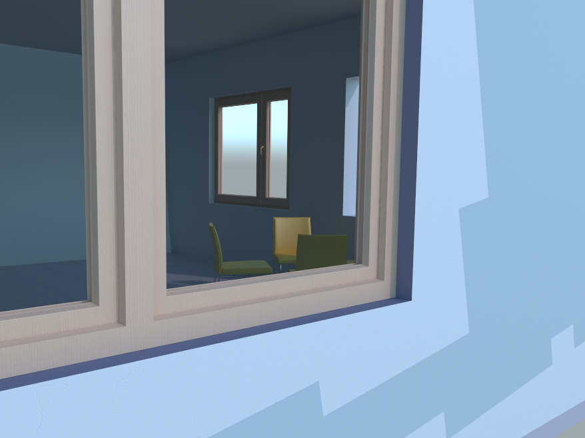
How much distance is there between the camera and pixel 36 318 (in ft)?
4.01

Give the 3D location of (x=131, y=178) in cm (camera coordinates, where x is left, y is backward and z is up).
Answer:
(36, -132, 9)

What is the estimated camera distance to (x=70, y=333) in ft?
4.12

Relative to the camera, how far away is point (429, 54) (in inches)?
74.7

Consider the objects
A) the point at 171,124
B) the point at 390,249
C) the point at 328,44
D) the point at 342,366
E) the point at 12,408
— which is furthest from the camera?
the point at 171,124

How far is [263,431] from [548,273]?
63.6 inches

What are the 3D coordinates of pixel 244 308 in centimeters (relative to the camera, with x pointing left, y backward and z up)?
(13, -155, -24)

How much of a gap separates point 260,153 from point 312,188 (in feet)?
2.96

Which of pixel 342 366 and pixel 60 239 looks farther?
pixel 60 239

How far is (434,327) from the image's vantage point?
203 cm

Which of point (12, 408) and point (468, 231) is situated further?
point (468, 231)

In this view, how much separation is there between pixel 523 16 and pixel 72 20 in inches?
180

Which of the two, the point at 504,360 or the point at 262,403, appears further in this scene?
the point at 504,360

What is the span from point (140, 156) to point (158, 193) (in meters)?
0.11

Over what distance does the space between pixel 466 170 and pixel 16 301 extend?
415 cm

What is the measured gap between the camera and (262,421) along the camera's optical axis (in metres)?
1.54

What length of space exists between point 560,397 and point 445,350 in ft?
3.45

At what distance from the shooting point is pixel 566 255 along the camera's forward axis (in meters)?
2.69

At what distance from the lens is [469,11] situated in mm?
2026

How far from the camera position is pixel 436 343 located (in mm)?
2046

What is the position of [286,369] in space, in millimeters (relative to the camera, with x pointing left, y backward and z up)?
(17, -1580, -404)

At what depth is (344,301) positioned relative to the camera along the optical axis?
181 cm

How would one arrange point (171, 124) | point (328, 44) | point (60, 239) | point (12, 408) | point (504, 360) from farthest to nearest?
point (171, 124)
point (60, 239)
point (328, 44)
point (504, 360)
point (12, 408)
